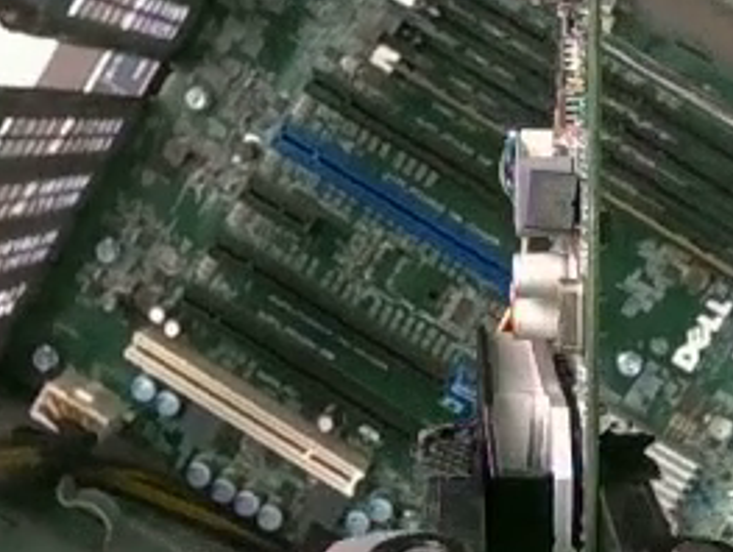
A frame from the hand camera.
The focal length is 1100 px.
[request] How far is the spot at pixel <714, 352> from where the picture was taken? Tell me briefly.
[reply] About 35.0 cm.
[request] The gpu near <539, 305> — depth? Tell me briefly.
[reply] Around 15.2 cm.
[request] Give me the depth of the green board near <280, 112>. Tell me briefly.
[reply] Approximately 35.8 cm.
